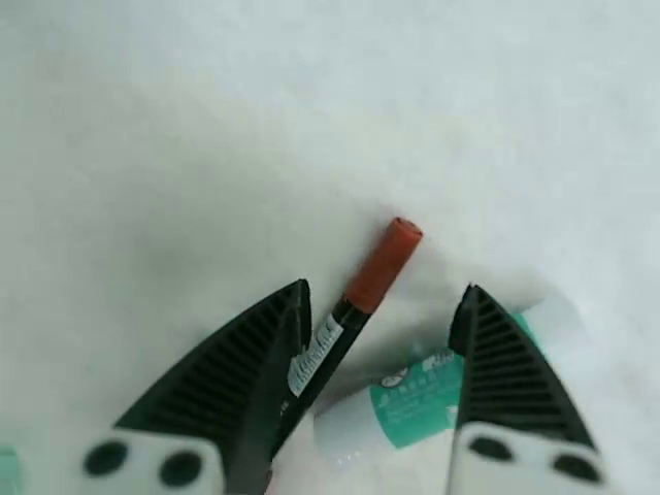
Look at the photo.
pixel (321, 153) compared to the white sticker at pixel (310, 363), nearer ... pixel (321, 153)
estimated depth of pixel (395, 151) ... 134 mm
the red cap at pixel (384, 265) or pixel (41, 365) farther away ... pixel (41, 365)
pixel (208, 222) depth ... 142 mm
